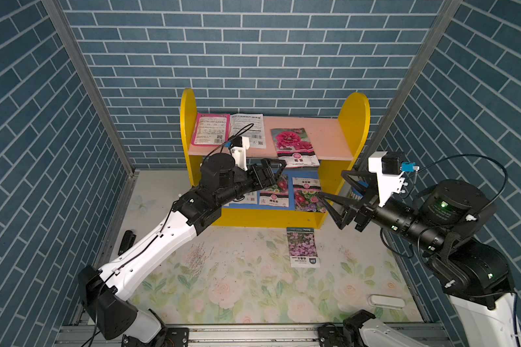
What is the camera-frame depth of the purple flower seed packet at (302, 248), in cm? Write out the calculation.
Edge pixels: (288, 249), (316, 246)
Real span ≈ 11.0 cm
Span in the image = √((316 - 288)² + (249 - 246)²) = 28 px
Focal length ≈ 240 px
Depth = focal length × real span / span in the image = 240 × 11.0 / 28 = 94.3 cm
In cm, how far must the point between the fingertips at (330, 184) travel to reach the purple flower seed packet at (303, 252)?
50.6
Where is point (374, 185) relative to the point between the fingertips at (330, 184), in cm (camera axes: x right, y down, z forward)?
8.4, 0.4, -1.5
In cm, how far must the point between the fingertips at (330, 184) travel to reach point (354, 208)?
10.6
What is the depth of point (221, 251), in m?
0.951
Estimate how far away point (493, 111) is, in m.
0.627
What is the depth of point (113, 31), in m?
0.793
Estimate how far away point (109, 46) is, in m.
0.828
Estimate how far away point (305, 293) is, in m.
0.851
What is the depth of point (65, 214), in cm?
79.6
